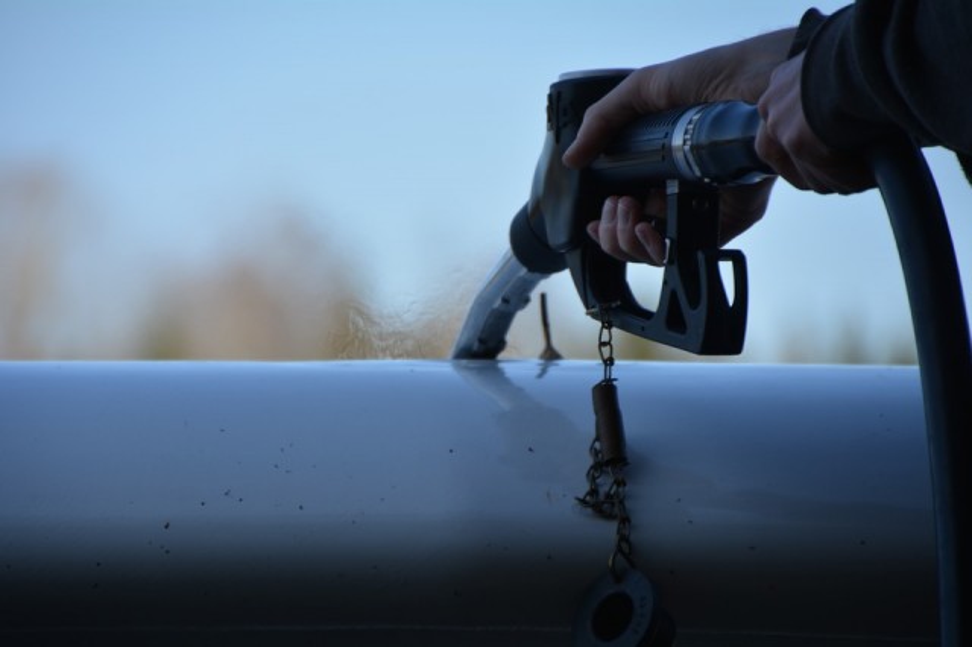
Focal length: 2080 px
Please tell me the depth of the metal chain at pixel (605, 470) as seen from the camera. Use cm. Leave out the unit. 133.5
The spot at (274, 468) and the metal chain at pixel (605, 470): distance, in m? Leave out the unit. 0.216
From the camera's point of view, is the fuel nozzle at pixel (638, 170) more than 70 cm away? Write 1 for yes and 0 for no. 1
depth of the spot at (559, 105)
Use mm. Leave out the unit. 1395
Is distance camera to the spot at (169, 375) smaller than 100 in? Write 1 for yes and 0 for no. 1
